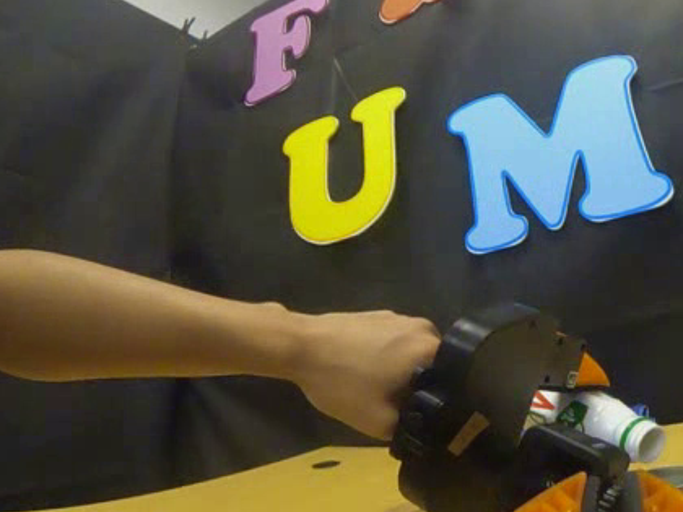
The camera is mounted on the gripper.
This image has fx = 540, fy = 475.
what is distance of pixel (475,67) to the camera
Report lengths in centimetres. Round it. 94 centimetres
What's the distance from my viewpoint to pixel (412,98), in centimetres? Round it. 101 centimetres
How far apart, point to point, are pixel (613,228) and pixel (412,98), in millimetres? 523 millimetres
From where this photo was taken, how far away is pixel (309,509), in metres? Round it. 0.66 metres
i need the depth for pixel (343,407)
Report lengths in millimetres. 278 millimetres
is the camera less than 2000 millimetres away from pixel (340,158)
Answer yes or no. yes
